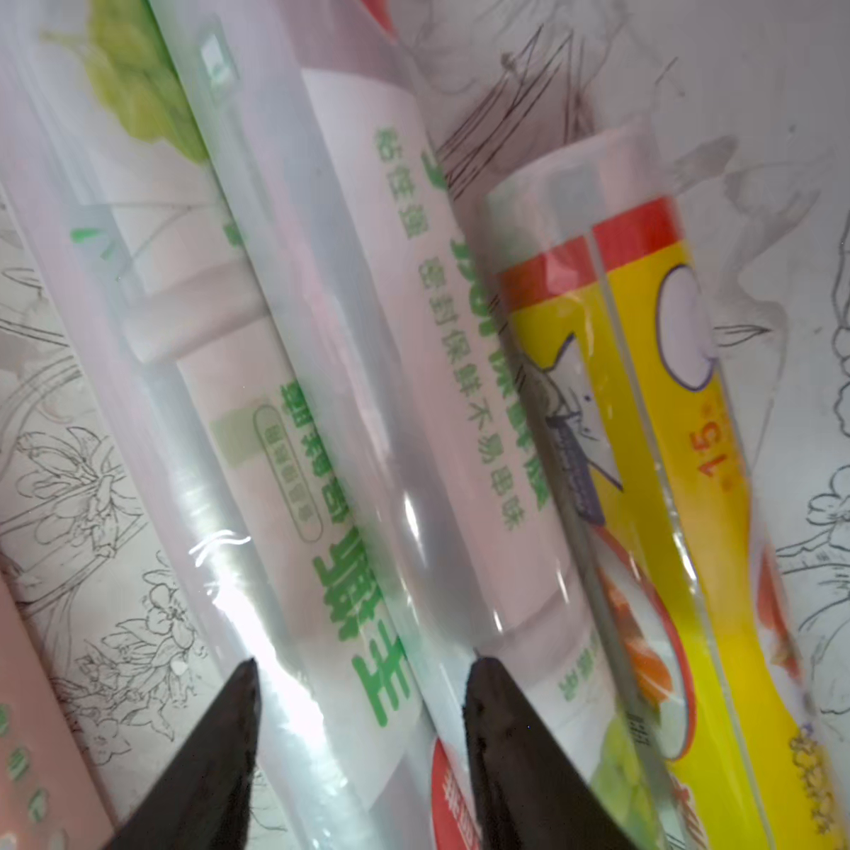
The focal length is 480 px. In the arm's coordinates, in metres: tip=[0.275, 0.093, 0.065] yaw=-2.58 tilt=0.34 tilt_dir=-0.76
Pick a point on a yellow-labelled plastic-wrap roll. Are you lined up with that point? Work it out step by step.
Yellow-labelled plastic-wrap roll: at (603, 302)
Going straight down, the gripper lands at: (376, 640)
Error right in the image: about 0.047 m
Error up in the image: about 0.072 m
Image right, in the arm's axes = (cos(yaw), sin(yaw)) = (cos(-2.58), sin(-2.58)) = (-0.846, -0.533)
Image up, in the arm's axes = (-sin(yaw), cos(yaw)) = (0.533, -0.846)
Move = error right * image right + error up * image up = 0.047 * (-0.846, -0.533) + 0.072 * (0.533, -0.846) = (-0.001, -0.086) m
Goal = tip + move = (0.275, 0.093) + (-0.001, -0.086) = (0.274, 0.007) m
Length of the move = sqrt((-0.001)^2 + (-0.086)^2) = 0.086 m
Lined up (within 0.02 m)? 0.086 >= 0.02, so no
